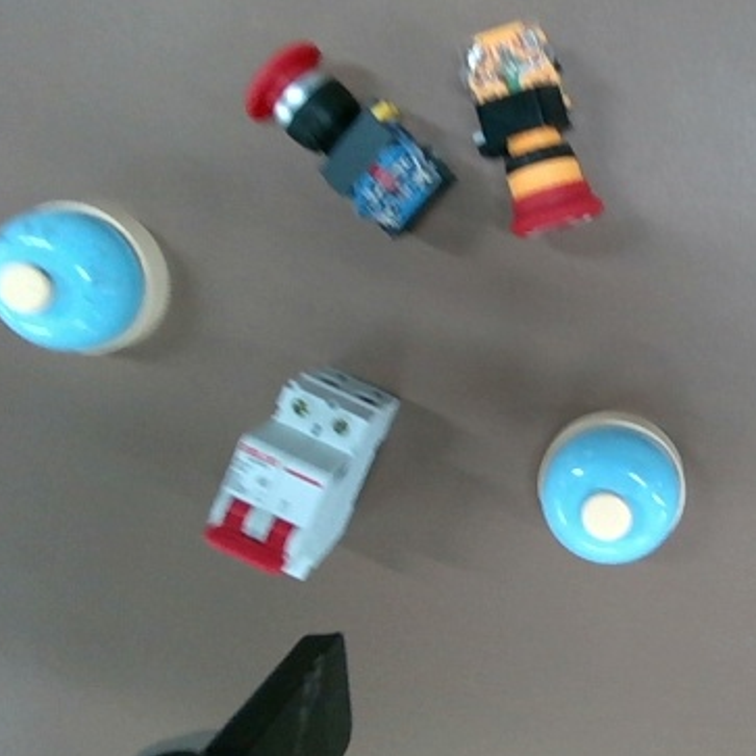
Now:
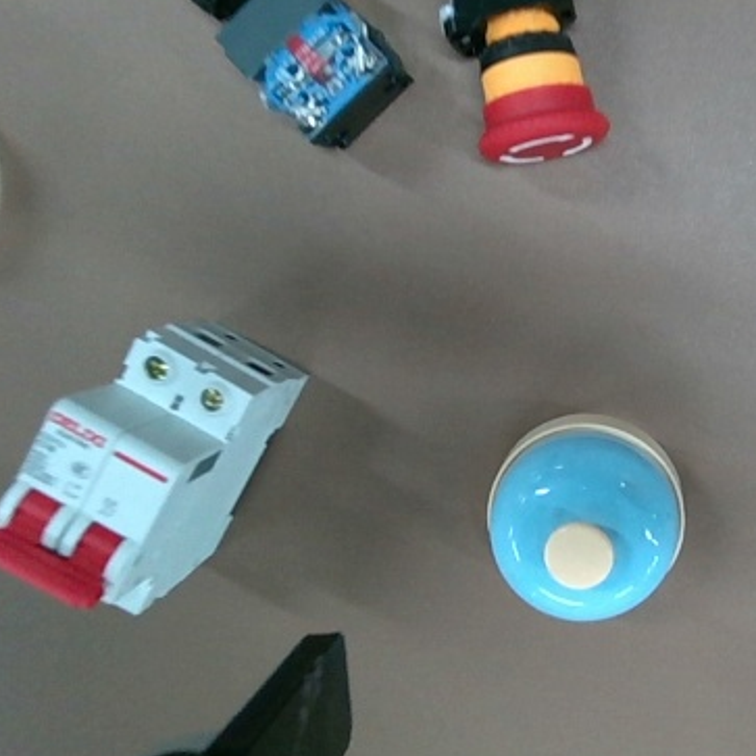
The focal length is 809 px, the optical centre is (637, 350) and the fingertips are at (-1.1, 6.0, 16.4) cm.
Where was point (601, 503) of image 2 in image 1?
[620, 478]
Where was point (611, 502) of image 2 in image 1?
[627, 477]
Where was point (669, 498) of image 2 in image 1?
[670, 470]
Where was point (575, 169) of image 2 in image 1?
[582, 233]
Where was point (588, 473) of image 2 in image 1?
[608, 457]
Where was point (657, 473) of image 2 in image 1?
[660, 453]
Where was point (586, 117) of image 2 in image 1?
[585, 202]
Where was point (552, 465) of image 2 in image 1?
[582, 452]
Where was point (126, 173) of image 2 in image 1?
[257, 265]
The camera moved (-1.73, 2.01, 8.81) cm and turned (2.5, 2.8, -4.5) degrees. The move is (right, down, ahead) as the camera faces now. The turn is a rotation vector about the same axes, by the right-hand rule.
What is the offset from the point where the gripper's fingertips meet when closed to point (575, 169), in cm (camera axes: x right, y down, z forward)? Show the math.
In image 1: (582, 233)
Lens distortion: small
With the camera's turn undone = (582, 233) rotated by (-2.5, -2.8, 4.5) degrees = (551, 263)
Parallax in y = 263 - 169 = 94 px
Pixels from centre = 263 - 350 = -87 px
Depth = (focal length · move down - pixels from centre · move ahead) / parallax = (809 · 2.01 - (-87) · 8.81) / 94 = (1626.09 - (-766.47)) / 94 = 2392.56 / 94 = 25.5 cm
Right of the camera = (x - centre x) · depth / focal length = (575 - 637) · 25.5 / 809 = -2.0 cm
Down from the camera = (y - centre y) · depth / focal length = (169 - 350) · 25.5 / 809 = -5.7 cm
Offset = (right, down, depth) - fingertips = (-2.0, -5.7, 25.5) - (-1.1, 6.0, 16.4) = (-0.9, -11.7, 9.1) cm
Between the fingers? no
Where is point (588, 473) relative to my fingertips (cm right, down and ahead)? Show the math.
In image 1: (608, 457)
Lens distortion: small
With the camera's turn undone = (608, 457) rotated by (-2.5, -2.8, 4.5) degrees = (558, 489)
Parallax in x = 558 - 588 = -30 px
Pixels from centre = 558 - 637 = -79 px
Depth = (focal length · move right - pixels from centre · move ahead) / parallax = (809 · (-1.73) - (-79) · 8.81) / (-30) = (-1399.57 - (-695.99)) / (-30) = -703.58 / (-30) = 23.5 cm
Right of the camera = (x - centre x) · depth / focal length = (588 - 637) · 23.5 / 809 = -1.4 cm
Down from the camera = (y - centre y) · depth / focal length = (473 - 350) · 23.5 / 809 = 3.6 cm
Offset = (right, down, depth) - fingertips = (-1.4, 3.6, 23.5) - (-1.1, 6.0, 16.4) = (-0.3, -2.4, 7.1) cm
Between the fingers? no
